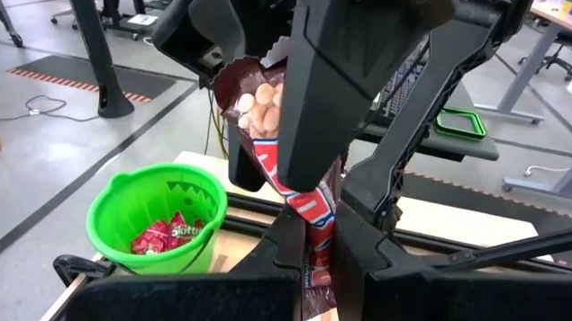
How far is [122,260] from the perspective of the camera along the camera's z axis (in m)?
0.312

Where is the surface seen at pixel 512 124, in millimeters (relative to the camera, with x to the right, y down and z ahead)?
(2157, -343, 2723)

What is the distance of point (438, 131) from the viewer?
2.365 feet

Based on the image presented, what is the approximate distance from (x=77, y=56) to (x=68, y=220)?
7.732 feet

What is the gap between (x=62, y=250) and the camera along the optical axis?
1367 mm

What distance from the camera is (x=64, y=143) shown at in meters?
1.987

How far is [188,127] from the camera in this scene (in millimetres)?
2277

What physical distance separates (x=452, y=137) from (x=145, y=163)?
1784mm

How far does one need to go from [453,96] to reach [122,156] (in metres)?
1.914

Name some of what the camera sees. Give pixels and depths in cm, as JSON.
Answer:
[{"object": "green basket", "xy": [160, 218], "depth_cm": 46.3}, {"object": "candy bar", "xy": [304, 200], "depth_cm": 8.9}]

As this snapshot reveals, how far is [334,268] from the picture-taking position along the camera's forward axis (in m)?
0.094

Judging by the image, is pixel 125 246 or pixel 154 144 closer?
pixel 125 246

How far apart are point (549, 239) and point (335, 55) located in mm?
480

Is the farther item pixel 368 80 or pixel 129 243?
pixel 129 243

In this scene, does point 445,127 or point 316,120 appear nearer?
point 316,120

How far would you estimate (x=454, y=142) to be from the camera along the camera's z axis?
2.278 ft

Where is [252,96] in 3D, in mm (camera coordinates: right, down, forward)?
(-11, -21, 98)

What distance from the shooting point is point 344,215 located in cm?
9.1
